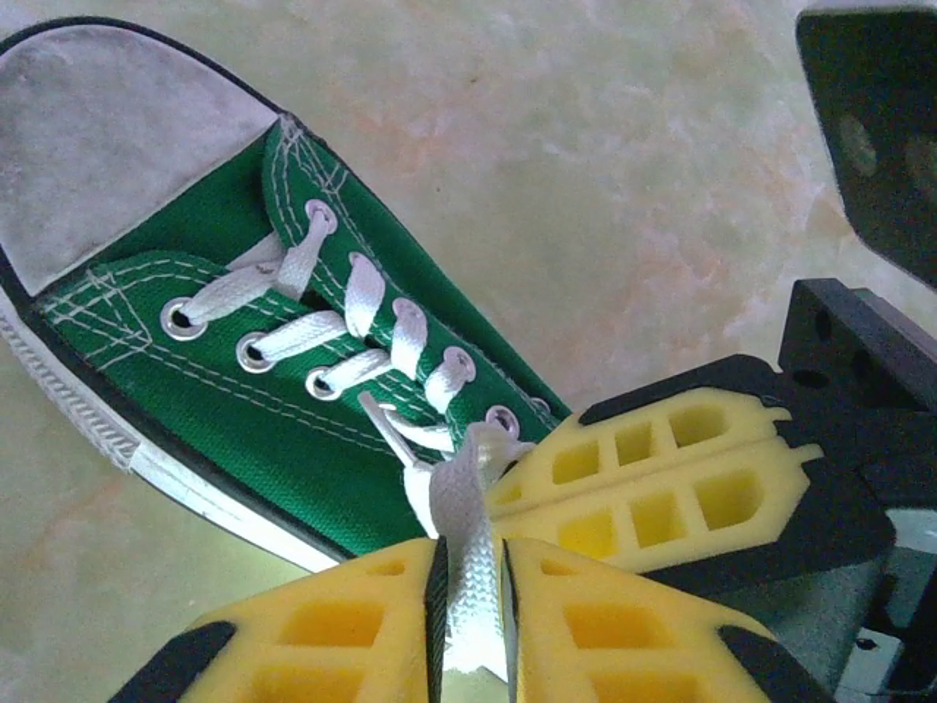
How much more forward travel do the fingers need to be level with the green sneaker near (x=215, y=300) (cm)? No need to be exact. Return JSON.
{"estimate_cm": 4}
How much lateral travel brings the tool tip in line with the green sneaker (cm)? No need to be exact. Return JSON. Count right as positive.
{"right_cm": -6}
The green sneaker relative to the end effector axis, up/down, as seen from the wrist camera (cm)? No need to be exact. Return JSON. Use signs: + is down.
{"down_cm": -2}
